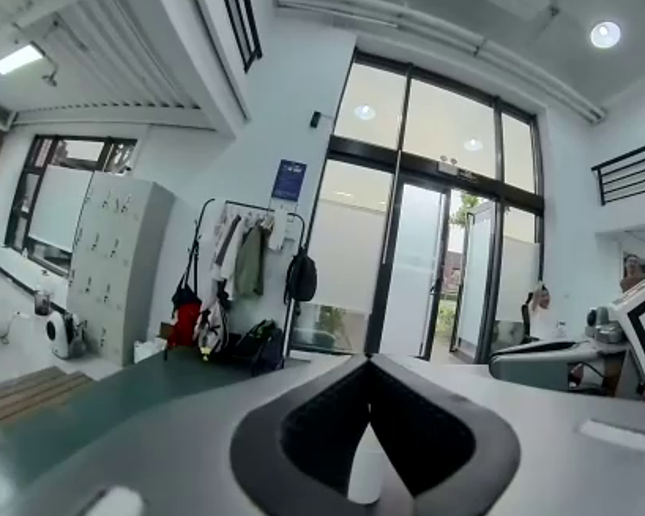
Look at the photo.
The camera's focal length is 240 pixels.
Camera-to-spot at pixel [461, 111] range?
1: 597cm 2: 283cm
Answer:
2
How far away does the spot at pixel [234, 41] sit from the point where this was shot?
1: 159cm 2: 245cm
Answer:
1
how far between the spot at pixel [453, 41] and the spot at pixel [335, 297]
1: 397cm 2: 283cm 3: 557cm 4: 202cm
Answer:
1
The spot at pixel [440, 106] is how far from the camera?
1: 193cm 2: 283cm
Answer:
2
